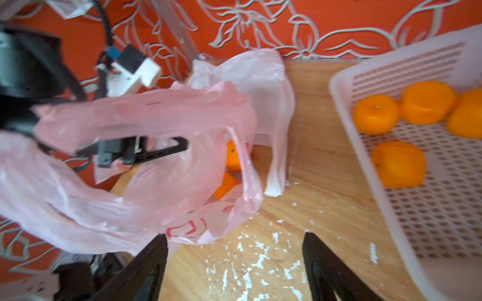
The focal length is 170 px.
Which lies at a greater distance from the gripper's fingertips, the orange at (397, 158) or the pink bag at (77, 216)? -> orange
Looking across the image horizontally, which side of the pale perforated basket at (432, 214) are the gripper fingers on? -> left
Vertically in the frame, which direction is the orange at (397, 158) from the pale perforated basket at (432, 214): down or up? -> up
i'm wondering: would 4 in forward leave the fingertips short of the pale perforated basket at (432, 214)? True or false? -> True
